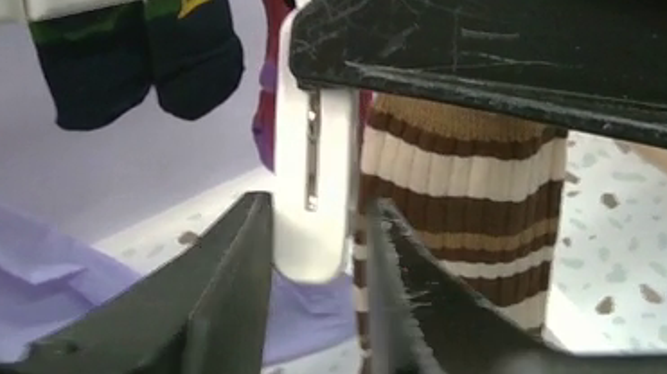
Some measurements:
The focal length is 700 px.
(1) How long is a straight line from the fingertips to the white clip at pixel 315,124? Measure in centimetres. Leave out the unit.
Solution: 2.4
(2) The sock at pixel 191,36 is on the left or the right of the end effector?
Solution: left
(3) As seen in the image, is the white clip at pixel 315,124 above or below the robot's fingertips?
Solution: above
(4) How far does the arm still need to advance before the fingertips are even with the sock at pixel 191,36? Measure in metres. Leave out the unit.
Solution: 0.244
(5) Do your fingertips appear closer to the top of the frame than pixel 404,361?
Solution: yes
